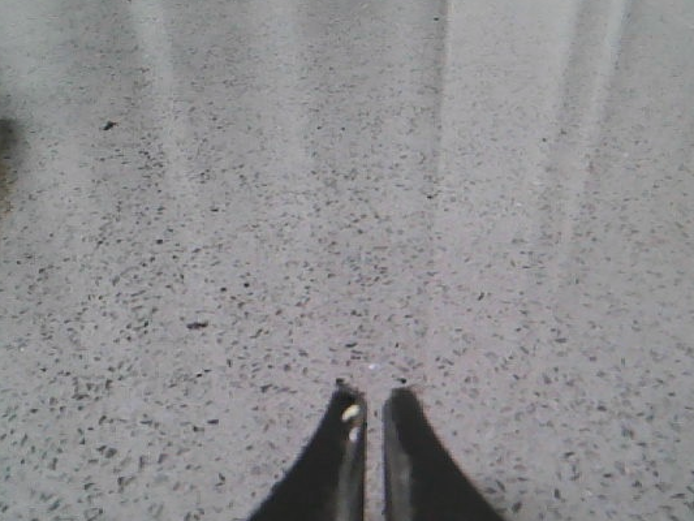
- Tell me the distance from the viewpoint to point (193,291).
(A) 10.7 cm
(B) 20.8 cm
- B
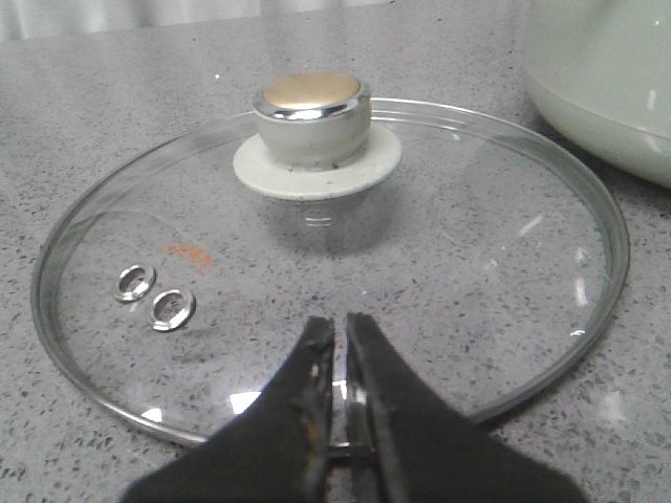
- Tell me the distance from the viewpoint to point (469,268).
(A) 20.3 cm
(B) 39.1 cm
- A
